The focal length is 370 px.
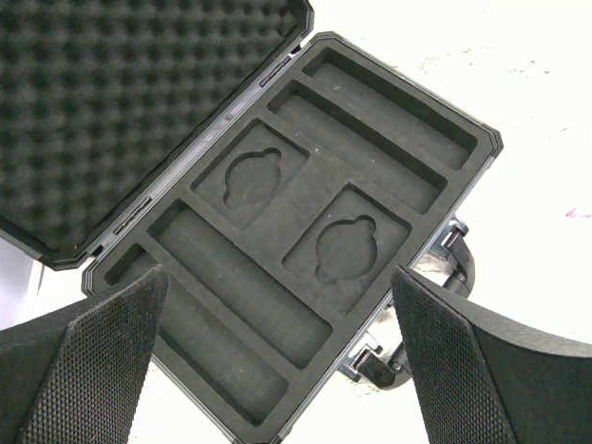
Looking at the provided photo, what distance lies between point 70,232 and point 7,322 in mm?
138

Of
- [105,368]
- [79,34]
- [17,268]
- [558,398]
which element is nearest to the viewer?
[558,398]

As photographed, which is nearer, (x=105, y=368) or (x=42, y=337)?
(x=42, y=337)

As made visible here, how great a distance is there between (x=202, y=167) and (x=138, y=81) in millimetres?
88

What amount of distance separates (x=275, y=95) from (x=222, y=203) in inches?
4.46

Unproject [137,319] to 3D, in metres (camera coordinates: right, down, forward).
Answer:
(-0.052, 0.032, 0.121)

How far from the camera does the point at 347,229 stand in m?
0.320

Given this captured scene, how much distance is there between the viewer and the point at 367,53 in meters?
0.360

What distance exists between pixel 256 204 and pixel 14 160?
0.614 feet

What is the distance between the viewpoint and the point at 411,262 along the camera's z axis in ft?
0.963

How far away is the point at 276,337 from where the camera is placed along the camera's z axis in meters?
0.296

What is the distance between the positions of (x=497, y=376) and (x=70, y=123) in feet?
1.078

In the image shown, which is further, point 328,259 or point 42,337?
point 328,259

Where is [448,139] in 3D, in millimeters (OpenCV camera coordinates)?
(142, -77, 345)

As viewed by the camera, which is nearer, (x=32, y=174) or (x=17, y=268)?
(x=32, y=174)

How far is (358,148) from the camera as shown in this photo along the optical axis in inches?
13.59

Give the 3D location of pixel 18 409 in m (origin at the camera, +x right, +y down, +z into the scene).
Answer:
(-0.053, 0.036, 0.070)

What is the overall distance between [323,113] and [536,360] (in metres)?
0.324

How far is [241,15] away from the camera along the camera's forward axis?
1.125 ft

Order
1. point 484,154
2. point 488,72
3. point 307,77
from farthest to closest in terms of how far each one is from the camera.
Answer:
point 488,72
point 307,77
point 484,154

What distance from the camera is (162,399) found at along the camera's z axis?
0.321 m

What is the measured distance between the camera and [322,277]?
30.6 centimetres

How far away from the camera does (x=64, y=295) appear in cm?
36.4
